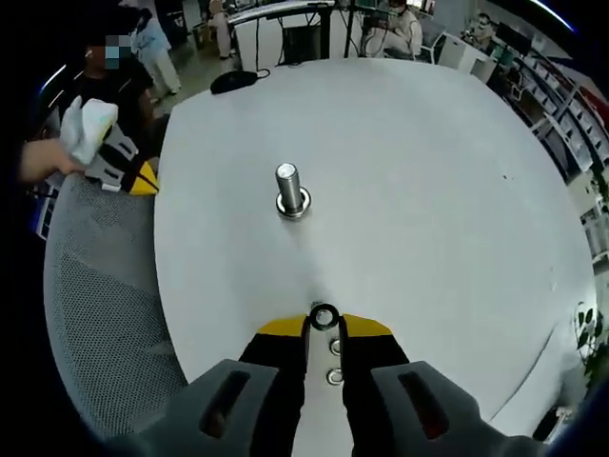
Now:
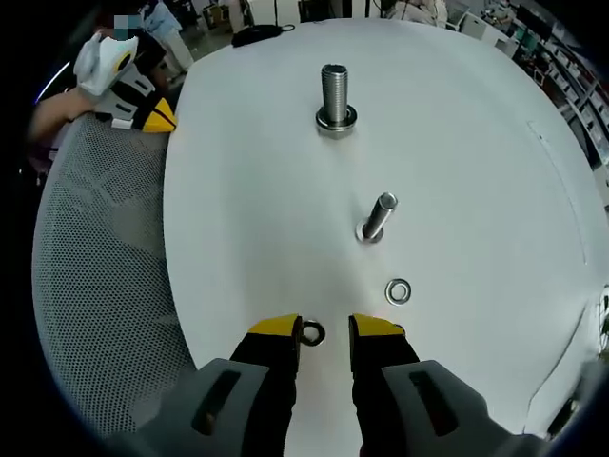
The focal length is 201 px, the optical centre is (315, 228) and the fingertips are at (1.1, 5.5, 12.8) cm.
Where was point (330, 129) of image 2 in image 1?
[288, 215]
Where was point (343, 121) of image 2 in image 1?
[298, 207]
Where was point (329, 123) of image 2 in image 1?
[287, 209]
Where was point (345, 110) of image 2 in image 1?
[300, 199]
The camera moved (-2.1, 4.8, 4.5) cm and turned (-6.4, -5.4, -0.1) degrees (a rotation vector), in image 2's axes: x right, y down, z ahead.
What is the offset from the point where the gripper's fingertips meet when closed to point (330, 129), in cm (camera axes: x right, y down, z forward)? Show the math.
Match in image 1: (288, 215)
Lens distortion: too large to triangulate
Depth by eye ~ 15.7 cm
Right of the camera ~ 1.3 cm
Down from the camera ~ -8.5 cm
Offset = (right, down, depth) - fingertips = (1.3, -8.5, 15.7) - (1.1, 5.5, 12.8) = (0.2, -14.0, 2.9) cm
Would the fingertips close on that exact spot? no
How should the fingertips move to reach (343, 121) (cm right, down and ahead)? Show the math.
Match in image 1: (298, 207)
Lens distortion: too large to triangulate
Depth by eye ~ 15.5 cm
Right of the camera ~ 2.4 cm
Down from the camera ~ -9.2 cm
Offset = (right, down, depth) - fingertips = (2.4, -9.2, 15.5) - (1.1, 5.5, 12.8) = (1.3, -14.7, 2.7) cm
Would the fingertips close on that exact spot? no
